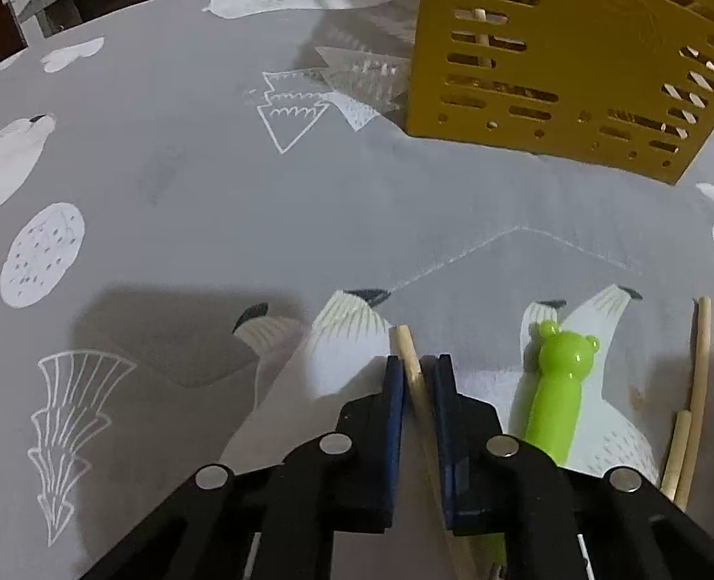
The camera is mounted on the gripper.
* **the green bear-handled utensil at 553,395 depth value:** 11cm.
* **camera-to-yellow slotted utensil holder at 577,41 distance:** 11cm.
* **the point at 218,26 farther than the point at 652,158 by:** 7cm.
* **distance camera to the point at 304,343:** 13cm.
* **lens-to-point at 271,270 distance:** 14cm.
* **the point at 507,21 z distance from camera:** 11cm.
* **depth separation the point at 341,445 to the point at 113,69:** 14cm.
